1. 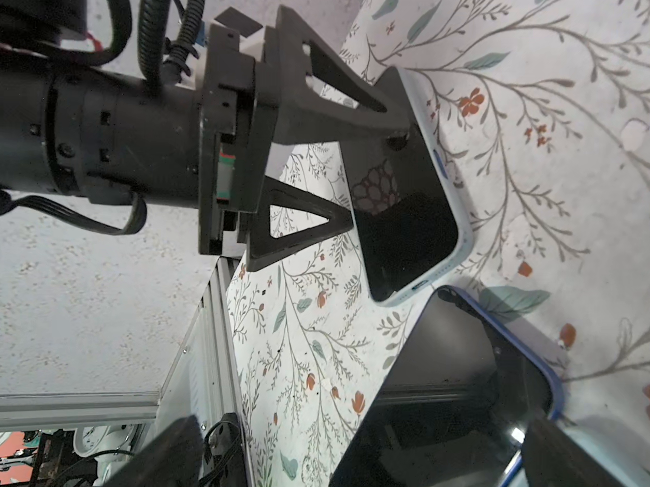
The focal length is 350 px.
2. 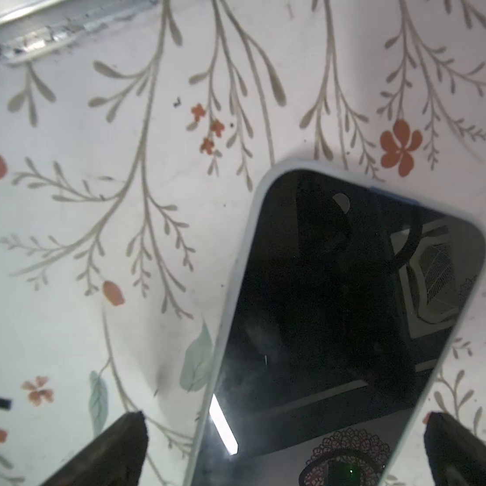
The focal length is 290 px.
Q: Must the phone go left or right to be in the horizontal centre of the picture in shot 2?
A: left
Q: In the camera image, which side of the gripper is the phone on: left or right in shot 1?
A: right
